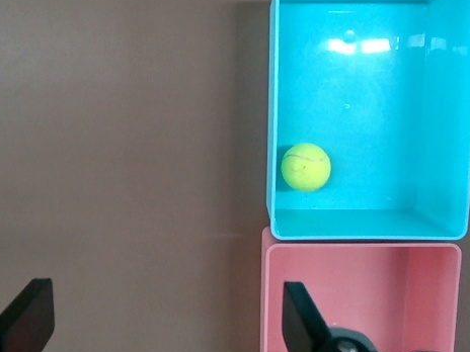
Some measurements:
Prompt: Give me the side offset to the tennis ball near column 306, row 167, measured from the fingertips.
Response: 15.7 centimeters right

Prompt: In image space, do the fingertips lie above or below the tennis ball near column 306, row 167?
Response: below

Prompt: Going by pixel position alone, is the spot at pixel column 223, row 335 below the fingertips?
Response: yes

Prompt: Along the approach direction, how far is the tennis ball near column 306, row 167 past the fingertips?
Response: about 34.9 centimeters

